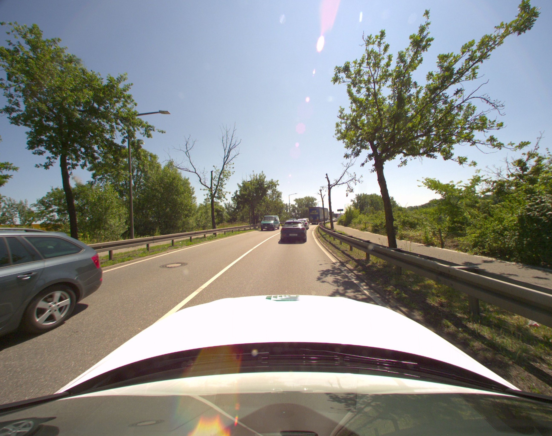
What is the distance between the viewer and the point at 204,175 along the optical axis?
18835mm

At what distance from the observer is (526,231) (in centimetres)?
536

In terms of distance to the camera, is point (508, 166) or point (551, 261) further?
point (508, 166)

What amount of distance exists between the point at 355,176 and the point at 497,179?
8.19 m

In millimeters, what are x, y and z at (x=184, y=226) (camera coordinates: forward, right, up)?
(21365, -9831, -966)

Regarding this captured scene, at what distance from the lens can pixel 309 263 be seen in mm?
7125

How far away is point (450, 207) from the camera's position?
1026 cm

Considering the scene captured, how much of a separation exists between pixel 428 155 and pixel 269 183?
24903 mm

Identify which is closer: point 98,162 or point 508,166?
point 98,162

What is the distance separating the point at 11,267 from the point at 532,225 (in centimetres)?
990

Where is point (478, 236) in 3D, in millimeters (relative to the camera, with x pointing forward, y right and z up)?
(7034, 6757, -677)

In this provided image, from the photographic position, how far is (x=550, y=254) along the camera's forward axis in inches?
191

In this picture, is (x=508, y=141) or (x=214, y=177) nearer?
(x=508, y=141)

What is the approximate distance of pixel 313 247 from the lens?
428 inches

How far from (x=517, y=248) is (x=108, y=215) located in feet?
73.4

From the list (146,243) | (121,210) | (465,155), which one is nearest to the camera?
(465,155)

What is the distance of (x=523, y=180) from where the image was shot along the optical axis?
18.3 feet

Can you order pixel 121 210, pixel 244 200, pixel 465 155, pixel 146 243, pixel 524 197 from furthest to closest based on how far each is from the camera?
1. pixel 244 200
2. pixel 121 210
3. pixel 146 243
4. pixel 465 155
5. pixel 524 197

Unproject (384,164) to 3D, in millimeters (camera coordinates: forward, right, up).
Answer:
(7327, 3706, 1846)

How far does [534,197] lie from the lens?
532cm

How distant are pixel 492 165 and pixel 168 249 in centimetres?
1717

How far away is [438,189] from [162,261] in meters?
13.6

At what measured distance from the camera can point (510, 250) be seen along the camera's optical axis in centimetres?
604
